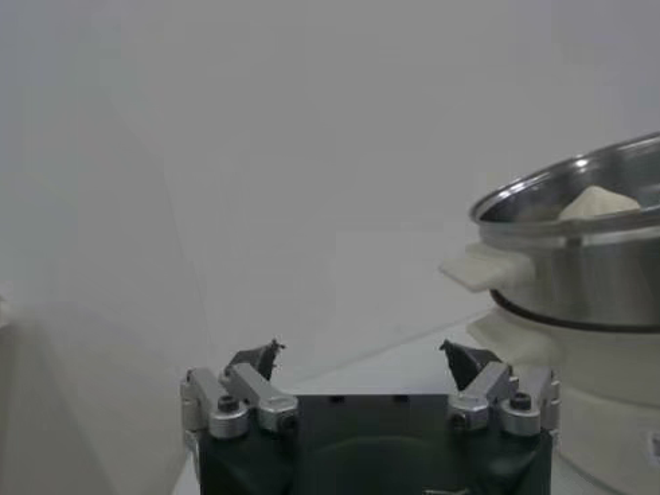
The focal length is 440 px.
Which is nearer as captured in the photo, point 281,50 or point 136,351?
point 281,50

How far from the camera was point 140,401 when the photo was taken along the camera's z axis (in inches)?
28.15

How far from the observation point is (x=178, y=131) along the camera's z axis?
634mm

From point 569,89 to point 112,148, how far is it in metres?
0.680

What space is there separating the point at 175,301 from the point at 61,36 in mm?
398

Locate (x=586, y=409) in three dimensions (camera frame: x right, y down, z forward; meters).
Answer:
(0.183, 0.115, 0.309)

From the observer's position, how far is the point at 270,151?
0.649m

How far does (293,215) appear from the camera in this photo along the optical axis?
2.193 ft

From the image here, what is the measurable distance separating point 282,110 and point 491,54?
0.317m

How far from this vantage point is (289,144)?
0.648m

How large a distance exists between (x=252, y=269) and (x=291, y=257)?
6.3cm

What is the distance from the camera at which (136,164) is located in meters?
0.640

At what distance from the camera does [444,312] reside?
71.2 centimetres

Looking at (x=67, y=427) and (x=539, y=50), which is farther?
(x=67, y=427)

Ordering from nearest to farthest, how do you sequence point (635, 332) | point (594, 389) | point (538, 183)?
1. point (635, 332)
2. point (594, 389)
3. point (538, 183)

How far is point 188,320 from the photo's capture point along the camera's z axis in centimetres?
69.1

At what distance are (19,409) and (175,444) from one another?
9.84 inches

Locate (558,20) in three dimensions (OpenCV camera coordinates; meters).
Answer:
(0.337, -0.334, 0.641)

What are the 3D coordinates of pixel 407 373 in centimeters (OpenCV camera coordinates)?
(10.9, 17.6, 61.6)

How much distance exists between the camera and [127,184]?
0.644 meters

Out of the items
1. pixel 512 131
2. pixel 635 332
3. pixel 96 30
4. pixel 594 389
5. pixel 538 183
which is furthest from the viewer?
pixel 512 131

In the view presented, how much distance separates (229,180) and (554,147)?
49.8 centimetres

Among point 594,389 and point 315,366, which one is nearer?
point 594,389
